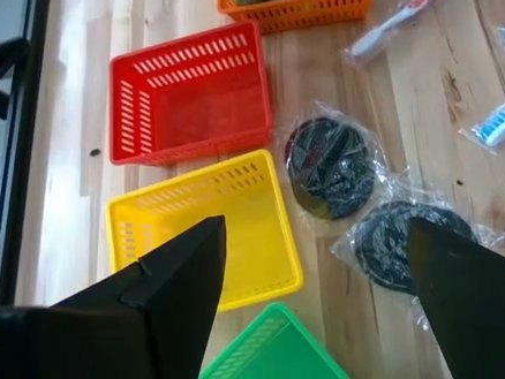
Question: remaining fingertip advance to the yellow basket located at (231, 189)?
Answer: The yellow basket located at (231, 189) is 22.5 cm ahead.

Question: Which is closer to your fingertips, the red basket located at (190, 104) or the green basket located at (274, 350)?
Answer: The green basket is closer.

Question: For the next grasp on the yellow basket located at (231, 189), shift left or shift right?
Answer: I'd say left.

